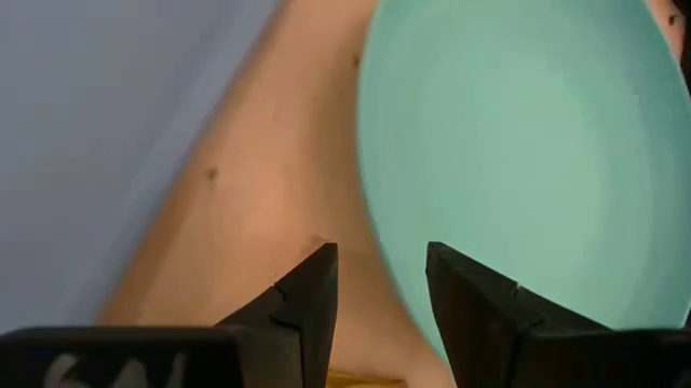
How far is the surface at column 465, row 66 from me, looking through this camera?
approximately 18.9 cm
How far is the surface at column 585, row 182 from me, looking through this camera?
approximately 22.1 cm
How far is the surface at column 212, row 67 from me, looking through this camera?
approximately 13.7 cm
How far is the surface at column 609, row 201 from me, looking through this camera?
approximately 22.6 cm
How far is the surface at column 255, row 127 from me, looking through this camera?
approximately 14.3 cm
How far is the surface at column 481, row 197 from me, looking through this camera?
approximately 18.6 cm
